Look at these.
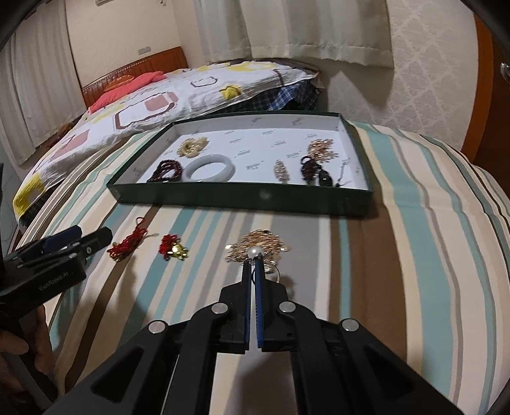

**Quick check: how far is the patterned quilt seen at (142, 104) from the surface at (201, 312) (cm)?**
84.7

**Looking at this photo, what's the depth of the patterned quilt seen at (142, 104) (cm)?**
64.2

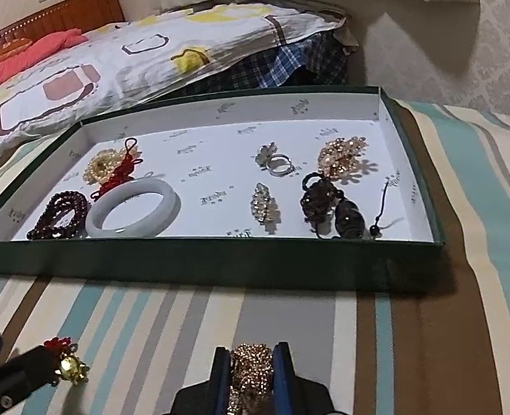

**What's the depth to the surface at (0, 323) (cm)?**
17.5

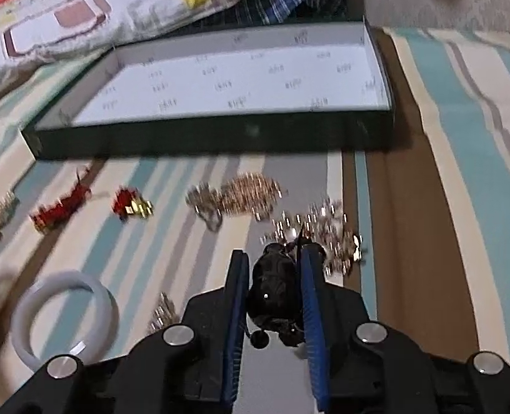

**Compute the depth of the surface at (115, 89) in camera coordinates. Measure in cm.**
42.0

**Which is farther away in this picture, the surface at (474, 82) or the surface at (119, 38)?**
surface at (119, 38)

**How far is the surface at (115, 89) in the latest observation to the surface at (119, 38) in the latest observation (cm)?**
38.2

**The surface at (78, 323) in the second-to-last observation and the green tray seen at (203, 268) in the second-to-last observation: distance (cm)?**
8.2

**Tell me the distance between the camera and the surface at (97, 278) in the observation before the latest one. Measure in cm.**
19.4

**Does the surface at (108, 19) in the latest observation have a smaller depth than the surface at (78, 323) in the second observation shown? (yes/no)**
No

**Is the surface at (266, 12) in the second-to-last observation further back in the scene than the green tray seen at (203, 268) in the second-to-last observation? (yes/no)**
Yes

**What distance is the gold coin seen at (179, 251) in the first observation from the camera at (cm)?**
17.5

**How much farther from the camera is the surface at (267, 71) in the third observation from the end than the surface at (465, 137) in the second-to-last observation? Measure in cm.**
47.9

